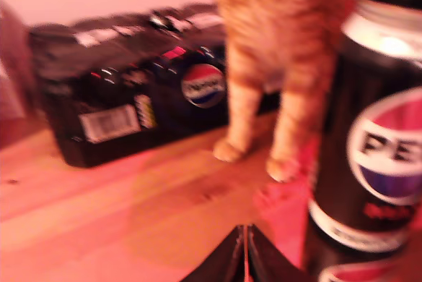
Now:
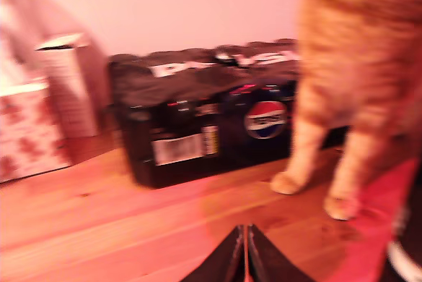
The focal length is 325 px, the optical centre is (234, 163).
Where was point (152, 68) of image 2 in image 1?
[76, 35]
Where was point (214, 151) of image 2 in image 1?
[151, 123]
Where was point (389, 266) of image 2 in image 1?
[311, 220]
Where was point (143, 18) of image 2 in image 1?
out of view
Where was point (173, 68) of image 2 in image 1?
[99, 34]
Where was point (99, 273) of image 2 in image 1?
[29, 261]
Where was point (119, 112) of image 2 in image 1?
[39, 87]
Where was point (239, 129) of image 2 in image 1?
[176, 98]
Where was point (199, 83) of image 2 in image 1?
[126, 49]
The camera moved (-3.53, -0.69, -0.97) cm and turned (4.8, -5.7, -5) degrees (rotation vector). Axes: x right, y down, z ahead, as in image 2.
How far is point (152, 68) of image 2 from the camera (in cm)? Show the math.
Same point in image 1: (76, 35)
Lens distortion: small
With the camera's turn undone = (76, 35) rotated by (-4.8, 5.7, 5) degrees = (128, 59)
Shift in x = 128 − 152 = -24 px
Pixels from centre = 128 − 234 = -106 px
Depth = (focal length × move right − pixels from centre × move ahead) / shift = (325 × (-3.53) − (-106) × (-0.97)) / (-24) = (-1147.25 − 102.82) / (-24) = -1250.07 / (-24) = 52.1 cm
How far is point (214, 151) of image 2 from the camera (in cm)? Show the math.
Same point in image 1: (151, 123)
Lens distortion: small
With the camera's turn undone = (151, 123) rotated by (-4.8, 5.7, 5) degrees = (188, 145)
Shift in x = 188 − 214 = -26 px
Pixels from centre = 188 − 234 = -46 px
Depth = (focal length × move right − pixels from centre × move ahead) / shift = (325 × (-3.53) − (-46) × (-0.97)) / (-26) = (-1147.25 − 44.62) / (-26) = -1191.87 / (-26) = 45.8 cm
